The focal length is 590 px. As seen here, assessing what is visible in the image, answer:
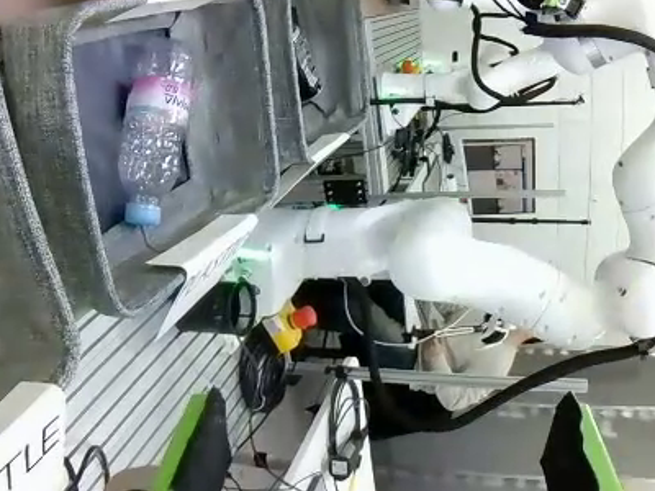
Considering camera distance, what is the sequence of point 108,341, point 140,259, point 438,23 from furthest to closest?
point 438,23
point 108,341
point 140,259

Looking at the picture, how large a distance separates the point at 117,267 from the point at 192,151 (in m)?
0.19

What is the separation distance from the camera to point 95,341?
26.65 inches

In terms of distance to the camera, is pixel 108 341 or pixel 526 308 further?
pixel 526 308

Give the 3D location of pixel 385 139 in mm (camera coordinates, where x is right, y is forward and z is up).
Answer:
(202, 2047, 370)

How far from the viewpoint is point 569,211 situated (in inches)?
135.85

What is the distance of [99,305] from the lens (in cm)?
39.5

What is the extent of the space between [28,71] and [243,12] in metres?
0.27

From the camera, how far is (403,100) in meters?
2.18

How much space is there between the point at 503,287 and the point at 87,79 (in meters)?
0.64

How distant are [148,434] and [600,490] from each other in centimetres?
77.1

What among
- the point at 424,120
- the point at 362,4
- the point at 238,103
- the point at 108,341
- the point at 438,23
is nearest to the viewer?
the point at 238,103

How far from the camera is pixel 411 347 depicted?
2209mm

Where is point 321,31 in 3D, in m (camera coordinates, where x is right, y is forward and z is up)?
(-0.010, 0.889, 0.334)

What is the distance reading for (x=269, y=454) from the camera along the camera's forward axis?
1069 millimetres

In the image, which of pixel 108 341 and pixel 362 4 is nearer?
pixel 108 341

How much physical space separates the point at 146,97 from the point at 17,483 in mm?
335

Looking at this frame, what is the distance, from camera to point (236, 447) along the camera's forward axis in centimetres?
104.1

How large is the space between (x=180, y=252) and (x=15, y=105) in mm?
196

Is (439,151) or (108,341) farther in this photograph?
(439,151)

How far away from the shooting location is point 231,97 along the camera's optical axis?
606 mm

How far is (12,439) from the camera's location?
0.907 feet

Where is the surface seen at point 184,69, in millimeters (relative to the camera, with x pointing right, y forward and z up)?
(-130, 512, 160)
